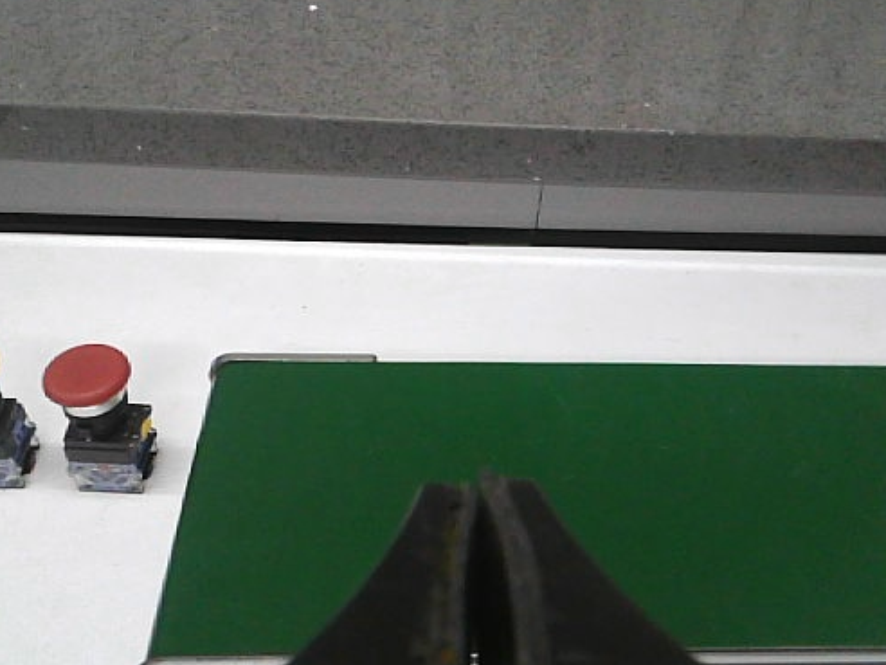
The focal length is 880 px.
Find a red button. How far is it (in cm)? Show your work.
Location: (87, 375)
Edges: (44, 375), (128, 375)
Span in the image = 128 - 44 = 84 px
True span: about 3.7 cm
Depth = focal length * true span / span in the image = 880 * 3.7 / 84 = 38.8 cm
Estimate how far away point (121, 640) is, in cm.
39.5
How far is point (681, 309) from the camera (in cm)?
57.7
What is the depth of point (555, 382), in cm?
42.8
